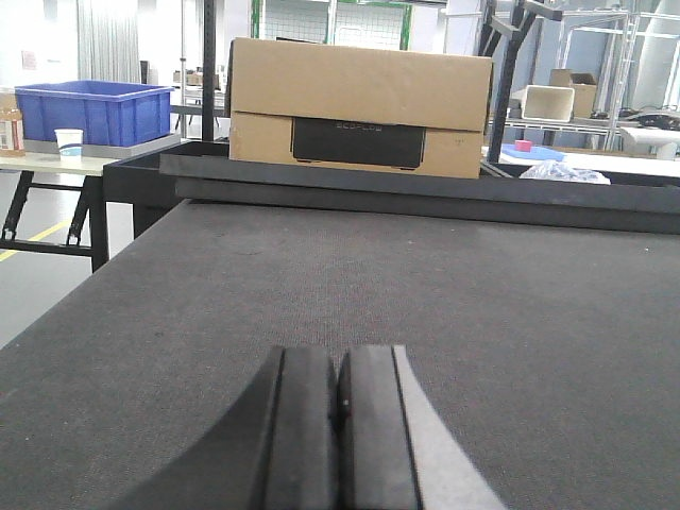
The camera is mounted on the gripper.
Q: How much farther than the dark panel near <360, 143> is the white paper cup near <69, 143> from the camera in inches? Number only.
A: 17.1
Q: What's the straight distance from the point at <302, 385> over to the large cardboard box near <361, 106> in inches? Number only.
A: 33.5
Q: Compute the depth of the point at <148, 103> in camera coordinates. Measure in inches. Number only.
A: 62.3
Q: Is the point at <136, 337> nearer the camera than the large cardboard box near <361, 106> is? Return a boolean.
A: True
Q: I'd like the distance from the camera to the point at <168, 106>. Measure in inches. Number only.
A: 67.7
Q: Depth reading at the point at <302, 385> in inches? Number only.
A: 3.8
